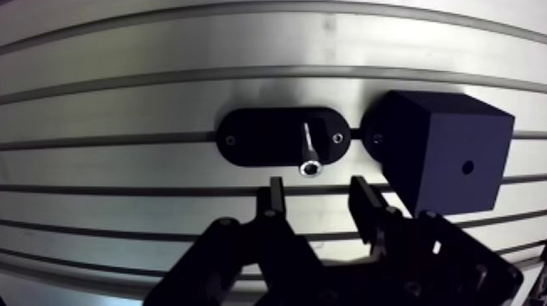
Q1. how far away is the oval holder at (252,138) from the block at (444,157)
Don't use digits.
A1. one hundred thirty-seven millimetres

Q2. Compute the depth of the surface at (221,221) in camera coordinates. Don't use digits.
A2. one hundred thirty millimetres

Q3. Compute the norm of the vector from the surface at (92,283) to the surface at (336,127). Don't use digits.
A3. three hundred twenty-one millimetres

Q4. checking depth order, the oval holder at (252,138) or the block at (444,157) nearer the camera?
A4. the block

